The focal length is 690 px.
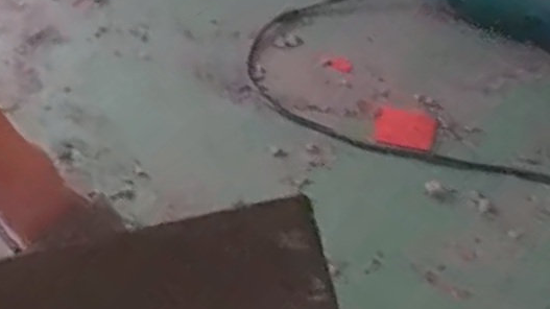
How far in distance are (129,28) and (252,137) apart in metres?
0.22

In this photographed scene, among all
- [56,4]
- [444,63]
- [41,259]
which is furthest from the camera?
[56,4]

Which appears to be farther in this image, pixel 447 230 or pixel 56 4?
pixel 56 4

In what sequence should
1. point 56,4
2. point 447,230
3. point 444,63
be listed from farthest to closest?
point 56,4 → point 444,63 → point 447,230

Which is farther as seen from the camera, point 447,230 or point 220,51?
point 220,51

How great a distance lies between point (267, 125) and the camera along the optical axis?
2.481ft

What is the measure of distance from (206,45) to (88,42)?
0.14m

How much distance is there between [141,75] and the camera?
814 mm

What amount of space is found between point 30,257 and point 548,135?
1.876ft

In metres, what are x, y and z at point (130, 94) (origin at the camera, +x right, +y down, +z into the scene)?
(-0.162, -0.068, 0.798)

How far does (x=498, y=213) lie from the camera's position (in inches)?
26.42

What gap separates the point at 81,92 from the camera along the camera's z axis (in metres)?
0.80

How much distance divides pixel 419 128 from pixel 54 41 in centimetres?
43.8

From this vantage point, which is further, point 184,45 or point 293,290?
point 184,45

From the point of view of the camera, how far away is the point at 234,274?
0.28 meters

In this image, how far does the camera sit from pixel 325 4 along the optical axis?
0.83 metres

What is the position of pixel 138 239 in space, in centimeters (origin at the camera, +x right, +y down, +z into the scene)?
(-5.5, 3.4, 28.3)

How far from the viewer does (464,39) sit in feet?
2.50

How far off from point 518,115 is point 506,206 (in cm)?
10.8

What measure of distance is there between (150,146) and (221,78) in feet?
0.37

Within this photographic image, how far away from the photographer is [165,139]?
0.77 metres

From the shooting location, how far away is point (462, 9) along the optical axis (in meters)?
0.77

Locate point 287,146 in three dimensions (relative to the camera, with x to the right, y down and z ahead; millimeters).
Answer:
(14, -8, 735)
